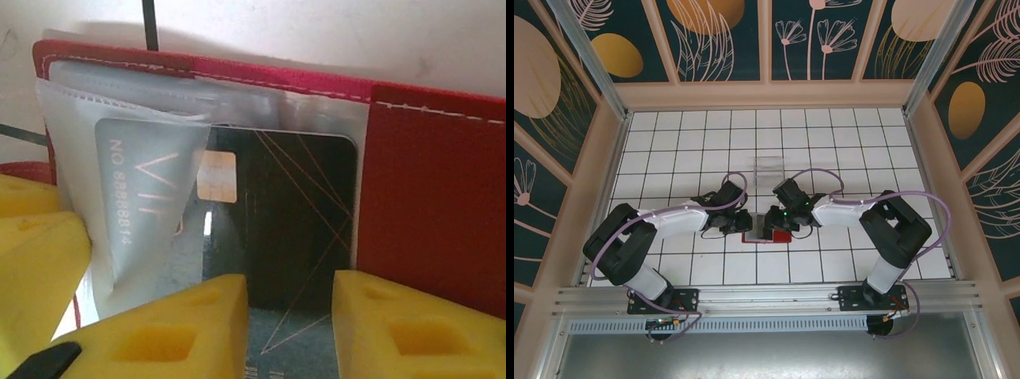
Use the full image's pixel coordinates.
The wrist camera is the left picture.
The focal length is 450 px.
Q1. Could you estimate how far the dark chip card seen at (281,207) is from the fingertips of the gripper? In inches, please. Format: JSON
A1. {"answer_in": 0.7}

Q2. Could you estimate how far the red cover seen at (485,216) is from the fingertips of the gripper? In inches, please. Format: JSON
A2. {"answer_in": 1.7}

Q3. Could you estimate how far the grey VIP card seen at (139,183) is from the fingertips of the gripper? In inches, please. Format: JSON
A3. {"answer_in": 1.6}

